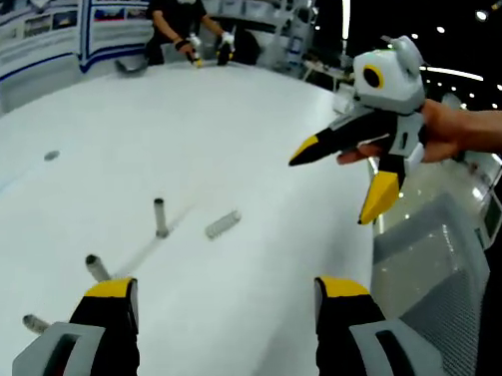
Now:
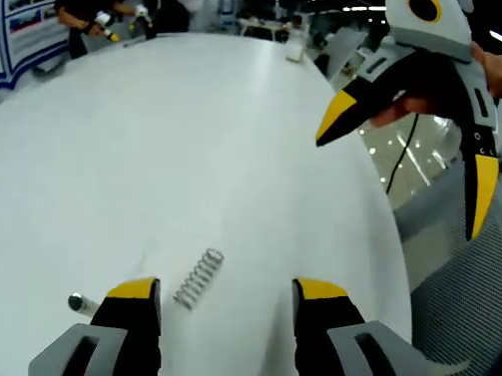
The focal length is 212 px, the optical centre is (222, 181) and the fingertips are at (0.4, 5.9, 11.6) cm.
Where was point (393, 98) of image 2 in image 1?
[357, 145]
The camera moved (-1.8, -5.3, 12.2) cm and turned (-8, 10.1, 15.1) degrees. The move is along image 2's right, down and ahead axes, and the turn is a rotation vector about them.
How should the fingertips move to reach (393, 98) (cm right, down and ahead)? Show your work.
Same point in image 1: (357, 145)
Lens distortion: too large to triangulate
Estimated depth ≈ 13.0 cm
Right of the camera ≈ 15.0 cm
Down from the camera ≈ -7.3 cm
Offset = (right, down, depth) - fingertips = (15.0, -7.3, 13.0) - (0.4, 5.9, 11.6) = (14.6, -13.2, 1.4) cm
Between the fingers? no
